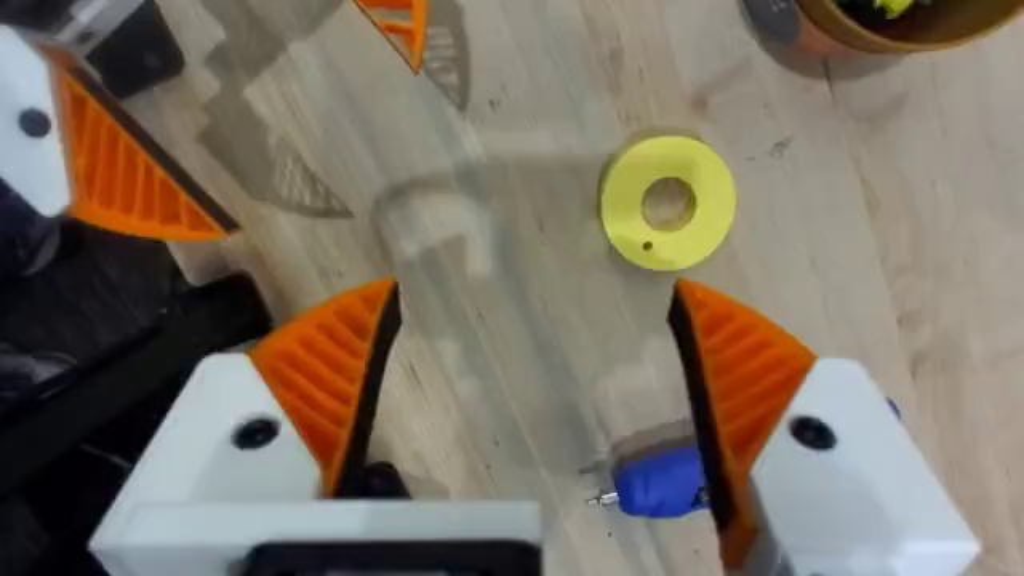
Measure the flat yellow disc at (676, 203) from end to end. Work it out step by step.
True size ≈ 8.9 cm
Opposite edges: (600, 203), (735, 203)
Size in pixels = 735 - 600 = 135 px
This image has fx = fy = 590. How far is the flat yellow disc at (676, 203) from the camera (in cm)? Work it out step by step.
Distance from the camera = focal length · true size / size in pixels = 590 · 8.9 / 135 = 38.9 cm
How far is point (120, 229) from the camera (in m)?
0.22
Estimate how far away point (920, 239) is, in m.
0.41
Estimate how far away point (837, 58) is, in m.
0.38
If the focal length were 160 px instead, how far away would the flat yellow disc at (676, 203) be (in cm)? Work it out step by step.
Distance from the camera = focal length · true size / size in pixels = 160 · 8.9 / 135 = 10.5 cm
